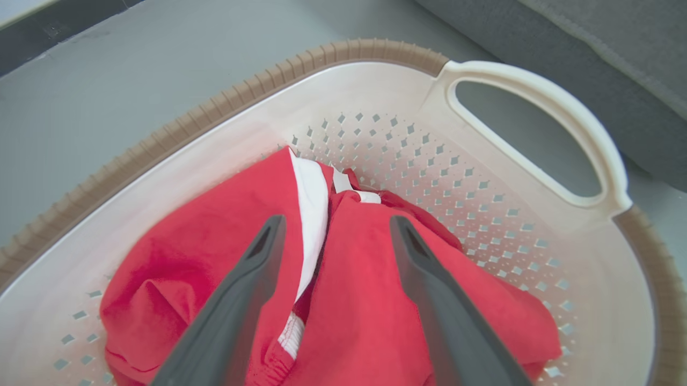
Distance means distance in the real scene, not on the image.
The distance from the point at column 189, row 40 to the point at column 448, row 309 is 52.9 cm.
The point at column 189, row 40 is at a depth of 40.8 cm.
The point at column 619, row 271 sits 11.9 cm from the camera.
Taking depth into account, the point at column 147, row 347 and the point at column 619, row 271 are 27.9 cm apart.
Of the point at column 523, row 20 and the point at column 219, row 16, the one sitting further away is the point at column 219, row 16.
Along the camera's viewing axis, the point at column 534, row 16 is 24.0 cm out.
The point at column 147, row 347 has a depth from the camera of 16.9 cm.
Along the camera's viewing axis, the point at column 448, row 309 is 6.4 cm out.
